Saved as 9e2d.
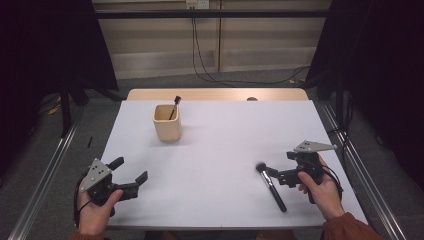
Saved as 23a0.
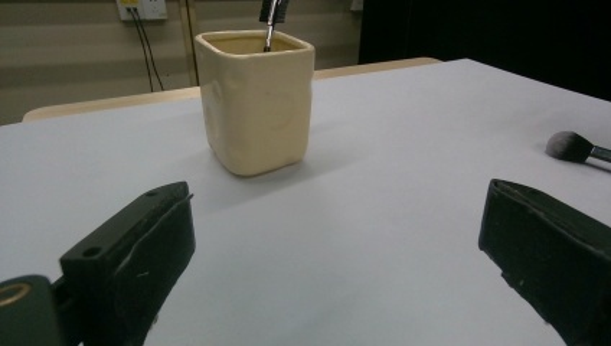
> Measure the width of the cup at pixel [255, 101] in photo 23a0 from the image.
92 mm.
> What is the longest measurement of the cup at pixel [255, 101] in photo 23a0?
135 mm.
